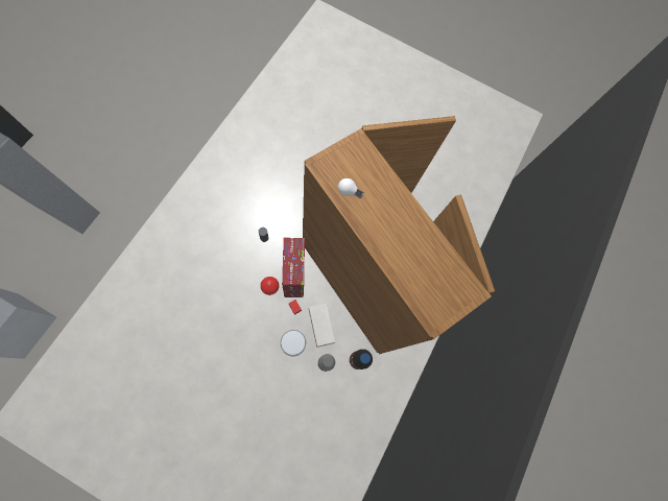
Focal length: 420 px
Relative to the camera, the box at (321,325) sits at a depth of 137 cm.
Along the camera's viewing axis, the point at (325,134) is 164 cm out.
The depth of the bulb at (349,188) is 88 cm.
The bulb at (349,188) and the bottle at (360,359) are 59 cm apart.
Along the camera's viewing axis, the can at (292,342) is 136 cm out.
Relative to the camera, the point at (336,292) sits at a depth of 144 cm.
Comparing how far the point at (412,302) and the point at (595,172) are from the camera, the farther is the point at (595,172).
